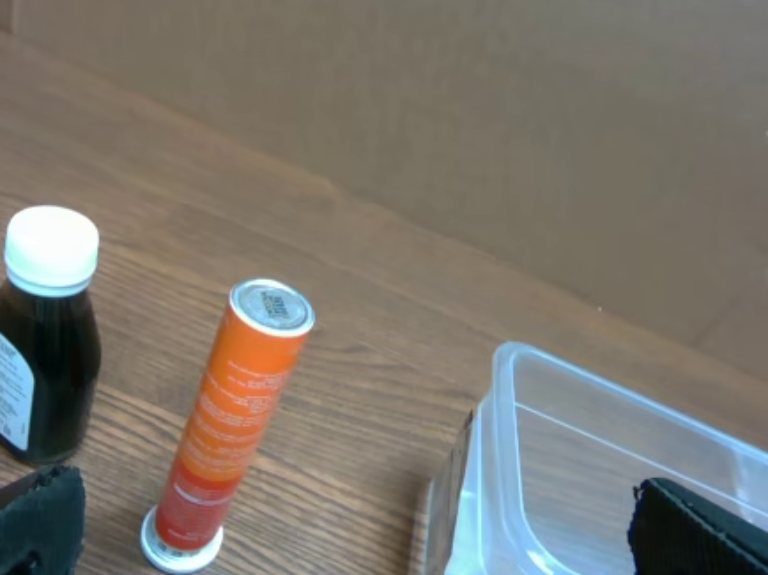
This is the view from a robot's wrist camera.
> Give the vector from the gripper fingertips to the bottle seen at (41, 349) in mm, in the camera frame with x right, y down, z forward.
[-118, -14, 119]
